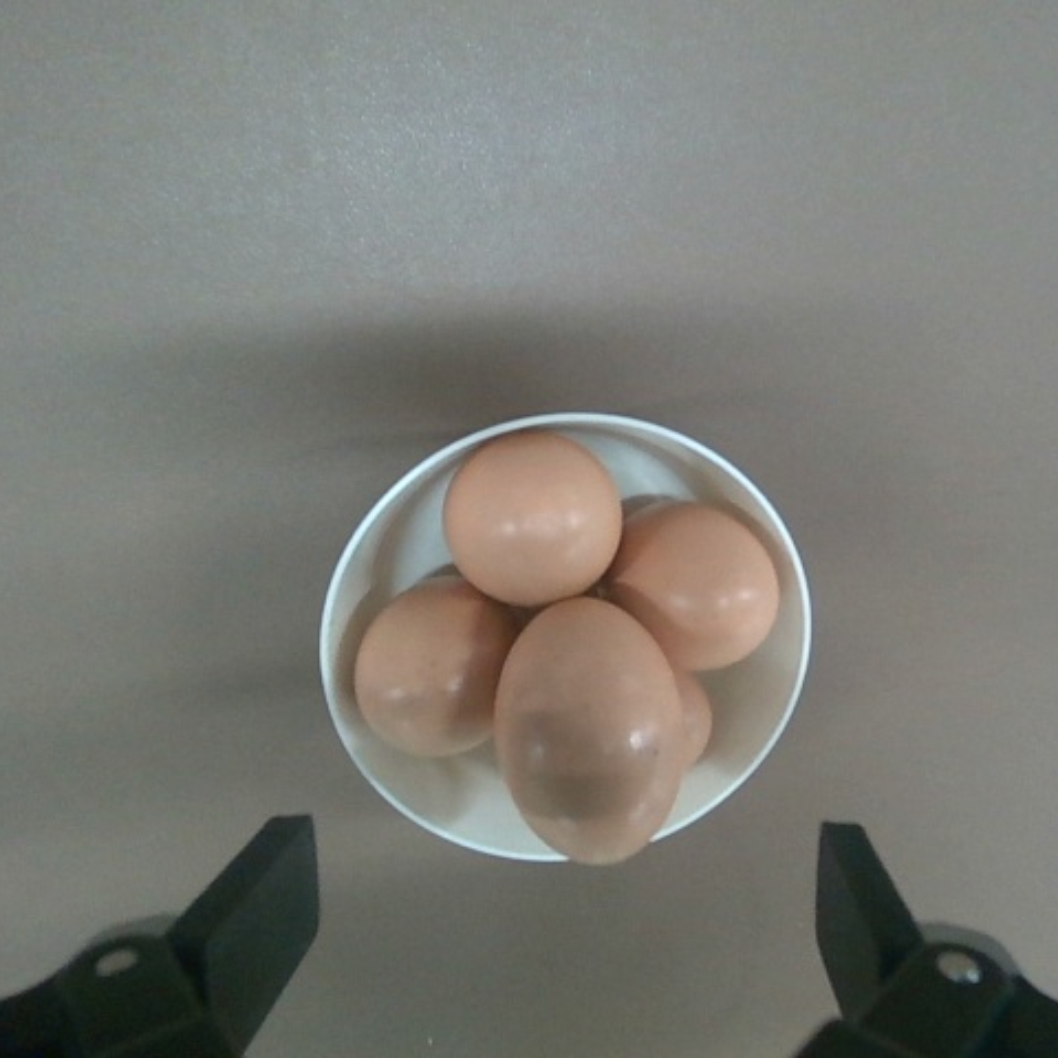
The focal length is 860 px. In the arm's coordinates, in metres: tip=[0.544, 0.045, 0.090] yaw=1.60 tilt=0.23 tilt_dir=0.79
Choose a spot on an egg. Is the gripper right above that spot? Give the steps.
Egg: pixel (530, 519)
Where the gripper would land: (567, 796)
Gap right in the image: about -0.003 m
Gap up in the image: about 0.054 m
Image right, in the arm's axes = (cos(yaw), sin(yaw)) = (cos(1.60), sin(1.60)) = (-0.029, 1.000)
Image up, in the arm's axes = (-sin(yaw), cos(yaw)) = (-1.000, -0.029)
Move = gap right * image right + gap up * image up = -0.003 * (-0.029, 1.000) + 0.054 * (-1.000, -0.029) = (-0.054, -0.005) m
New position = tip + move = (0.544, 0.045) + (-0.054, -0.005) = (0.490, 0.040) m
Distance to move = sqrt((-0.054)^2 + (-0.005)^2) = 0.054 m
Lined up (within 0.02 m)? 0.054 >= 0.02, so no
